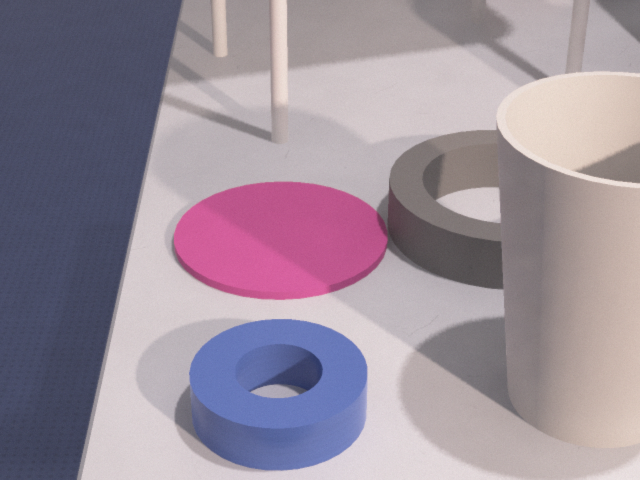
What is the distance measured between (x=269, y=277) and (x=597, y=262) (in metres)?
0.175

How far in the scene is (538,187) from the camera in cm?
38.2

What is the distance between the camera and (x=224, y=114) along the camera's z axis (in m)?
0.666

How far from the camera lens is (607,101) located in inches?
17.27

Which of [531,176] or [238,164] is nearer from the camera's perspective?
[531,176]

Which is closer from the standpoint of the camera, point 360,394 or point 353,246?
point 360,394

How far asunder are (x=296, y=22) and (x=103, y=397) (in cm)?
38.9

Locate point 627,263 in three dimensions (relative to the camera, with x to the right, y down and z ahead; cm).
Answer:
(9.6, 0.7, 38.1)

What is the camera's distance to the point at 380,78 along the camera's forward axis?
0.708 meters

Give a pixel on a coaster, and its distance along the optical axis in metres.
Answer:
(280, 240), 0.545 metres

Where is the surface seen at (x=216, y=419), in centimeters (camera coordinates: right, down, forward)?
(-3.6, 6.2, 42.0)

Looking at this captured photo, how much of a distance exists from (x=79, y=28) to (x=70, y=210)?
34.78 inches

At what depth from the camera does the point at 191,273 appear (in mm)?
527

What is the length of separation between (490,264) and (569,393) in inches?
4.06

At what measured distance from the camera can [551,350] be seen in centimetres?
41.5

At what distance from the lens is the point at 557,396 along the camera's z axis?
1.394 ft

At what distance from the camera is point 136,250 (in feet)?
1.790
